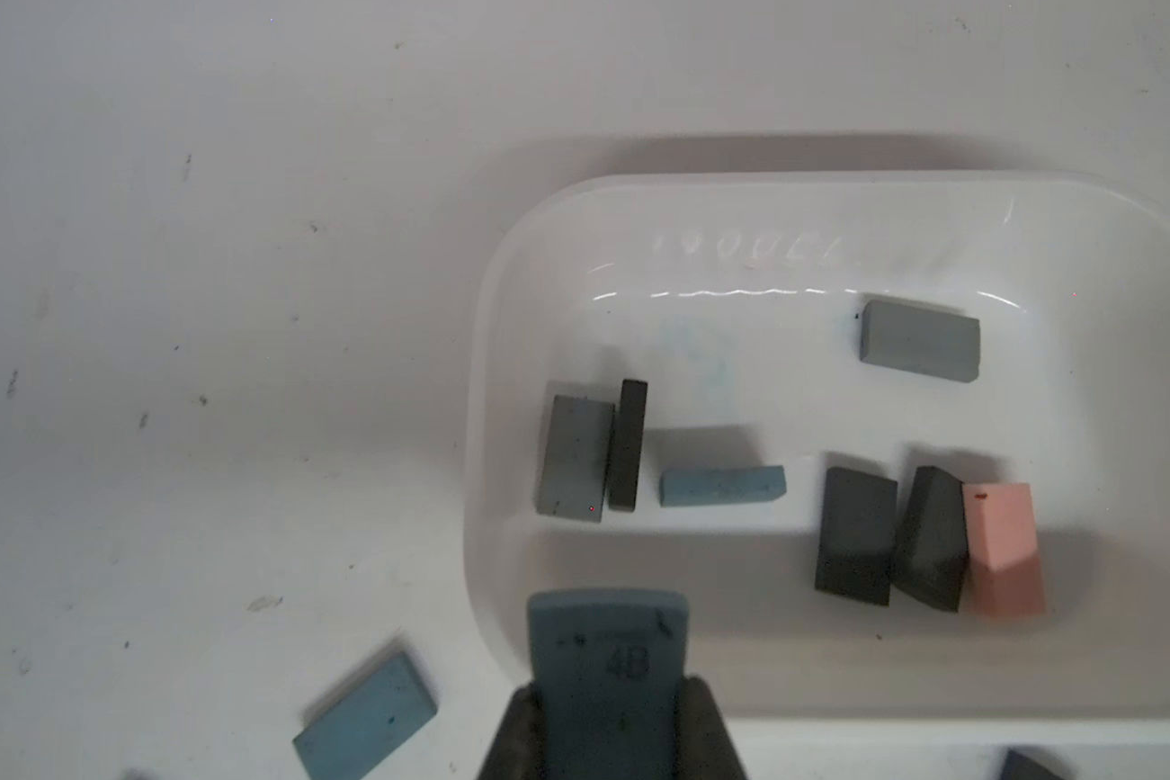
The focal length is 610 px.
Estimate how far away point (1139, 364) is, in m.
0.223
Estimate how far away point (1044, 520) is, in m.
0.237
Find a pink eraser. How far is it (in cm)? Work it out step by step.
Location: (1006, 583)
Endpoints: (969, 553), (1037, 545)
Size in the image = √((1037 − 969)² + (553 − 545)²) = 68 px
Actual size ≈ 2.6 cm
Distance = focal length × actual size / size in the image = 610 × 2.6 / 68 = 23.3 cm
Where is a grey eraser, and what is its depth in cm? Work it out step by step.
Location: (910, 339)
Endpoints: (860, 328), (979, 351)
Size in the image = √((979 − 860)² + (351 − 328)²) = 121 px
Actual size ≈ 4.9 cm
Distance = focal length × actual size / size in the image = 610 × 4.9 / 121 = 24.7 cm
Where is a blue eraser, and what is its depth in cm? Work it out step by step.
Location: (382, 710)
Endpoints: (340, 699), (387, 755)
Size in the image = √((387 − 340)² + (755 − 699)²) = 73 px
Actual size ≈ 2.5 cm
Distance = focal length × actual size / size in the image = 610 × 2.5 / 73 = 20.9 cm
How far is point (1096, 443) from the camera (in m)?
0.243
